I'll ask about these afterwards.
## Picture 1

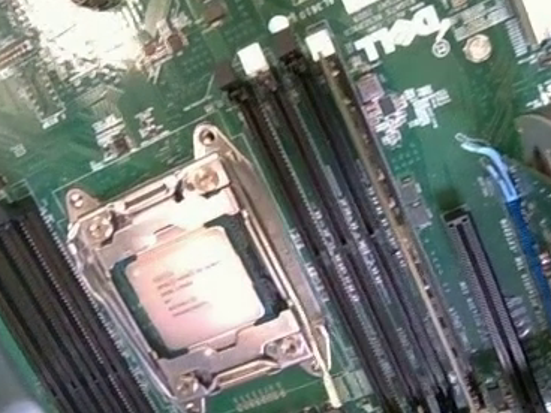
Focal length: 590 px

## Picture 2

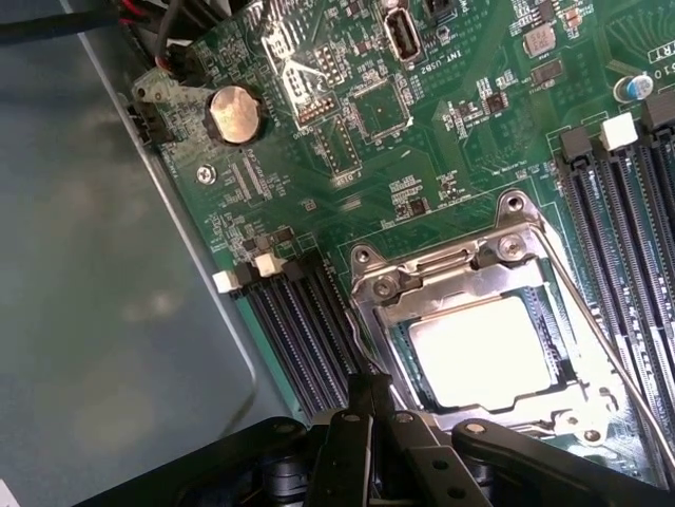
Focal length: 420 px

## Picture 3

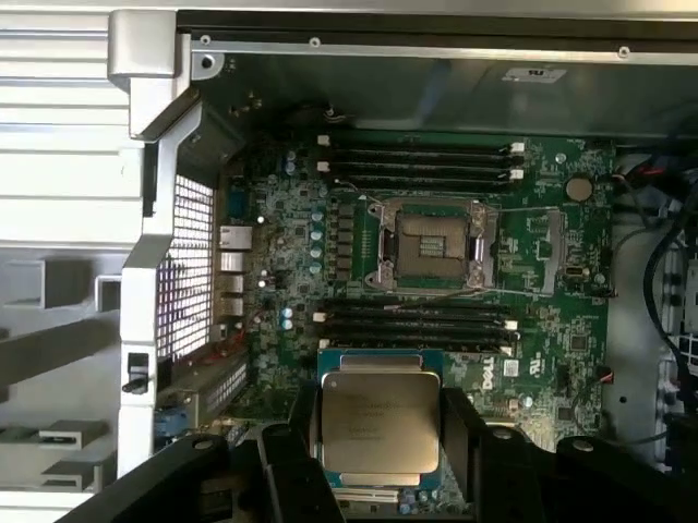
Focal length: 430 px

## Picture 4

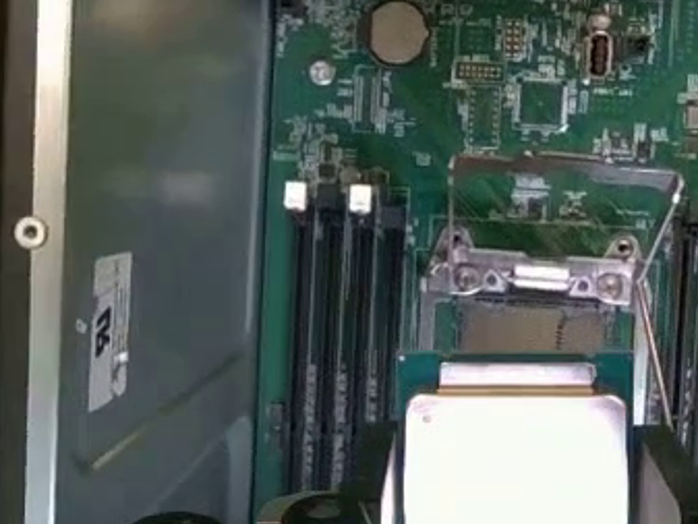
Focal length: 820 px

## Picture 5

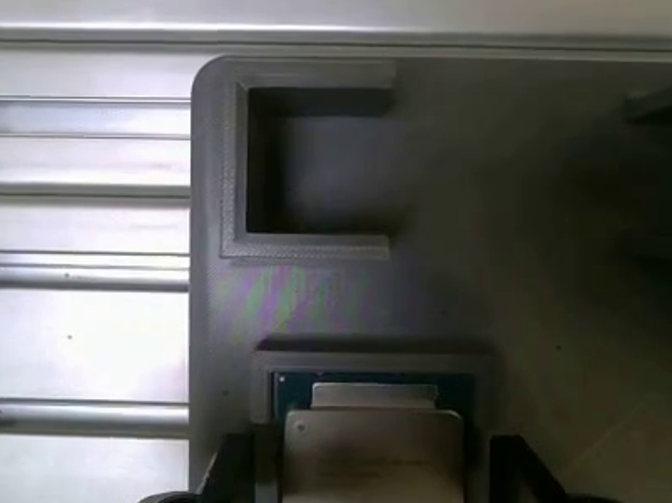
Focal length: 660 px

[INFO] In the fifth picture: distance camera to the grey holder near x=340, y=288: 162 millimeters
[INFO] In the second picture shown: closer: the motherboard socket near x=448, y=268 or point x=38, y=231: point x=38, y=231
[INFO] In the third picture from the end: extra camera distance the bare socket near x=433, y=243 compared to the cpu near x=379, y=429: 204 millimeters
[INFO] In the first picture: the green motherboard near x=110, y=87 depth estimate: 212 millimeters
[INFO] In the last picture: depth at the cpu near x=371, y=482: 150 millimeters
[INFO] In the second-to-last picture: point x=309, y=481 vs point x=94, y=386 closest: point x=94, y=386
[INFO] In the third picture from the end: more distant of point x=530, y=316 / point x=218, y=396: point x=530, y=316
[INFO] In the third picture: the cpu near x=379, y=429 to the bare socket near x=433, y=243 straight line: 224 millimeters
